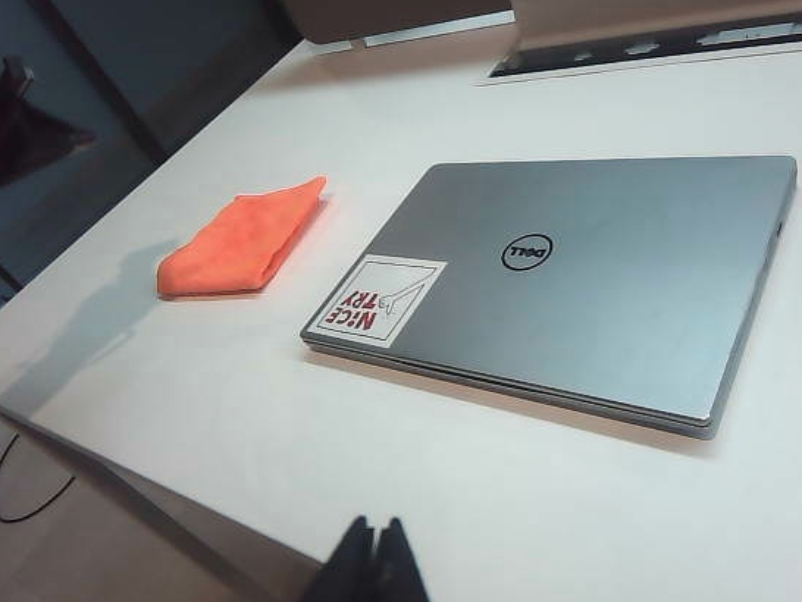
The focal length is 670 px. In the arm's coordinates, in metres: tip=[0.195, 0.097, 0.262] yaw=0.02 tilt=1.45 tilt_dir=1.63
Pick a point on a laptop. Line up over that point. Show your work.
Laptop: pixel (585, 285)
Going straight down, the gripper lands: below the image
Offset right in the image ~ 0.025 m
Offset up in the image ~ 0.305 m
Image right, in the arm's axes = (cos(yaw), sin(yaw)) = (cos(0.02), sin(0.02)) = (1.000, 0.020)
Image up, in the arm's axes = (-sin(yaw), cos(yaw)) = (-0.020, 1.000)
Move = offset right * image right + offset up * image up = 0.025 * (1.000, 0.020) + 0.305 * (-0.020, 1.000) = (0.019, 0.305) m
New position = tip + move = (0.195, 0.097) + (0.019, 0.305) = (0.214, 0.402) m
Length of the move = sqrt(0.019**2 + 0.305**2) = 0.306 m
Lined up before the move (within 0.02 m)? 0.306 >= 0.02, so no
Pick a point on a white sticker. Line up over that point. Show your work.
White sticker: pixel (385, 288)
Going straight down, the gripper lands: below the image
Offset right in the image ~ -0.131 m
Offset up in the image ~ 0.370 m
Image right, in the arm's axes = (cos(yaw), sin(yaw)) = (cos(0.02), sin(0.02)) = (1.000, 0.020)
Image up, in the arm's axes = (-sin(yaw), cos(yaw)) = (-0.020, 1.000)
Move = offset right * image right + offset up * image up = -0.131 * (1.000, 0.020) + 0.370 * (-0.020, 1.000) = (-0.138, 0.367) m
New position = tip + move = (0.195, 0.097) + (-0.138, 0.367) = (0.057, 0.464) m
Length of the move = sqrt((-0.138)**2 + 0.367**2) = 0.392 m
Lined up before the move (within 0.02 m)? 0.392 >= 0.02, so no
